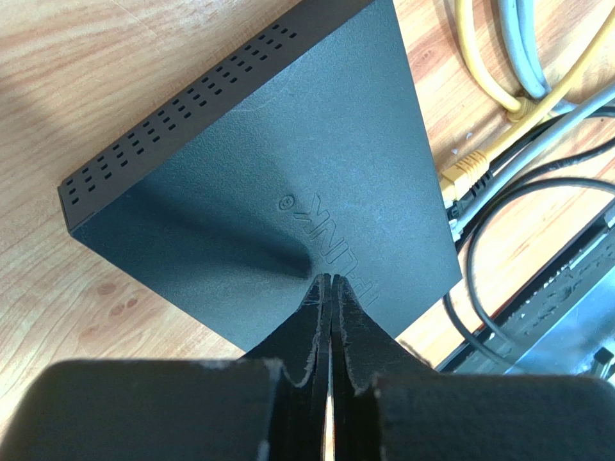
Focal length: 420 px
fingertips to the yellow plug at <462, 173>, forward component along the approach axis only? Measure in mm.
59 millimeters or so.
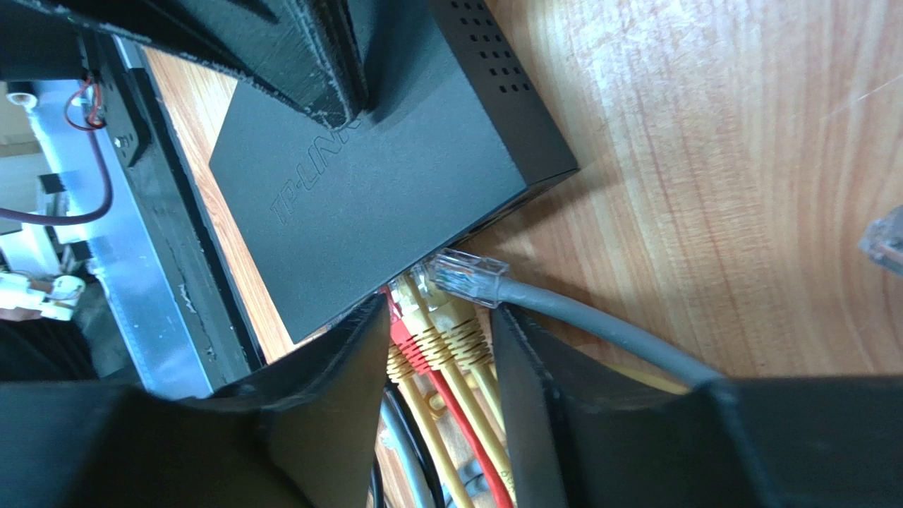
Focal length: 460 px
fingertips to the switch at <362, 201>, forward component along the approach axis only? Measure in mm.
20 millimeters or so.
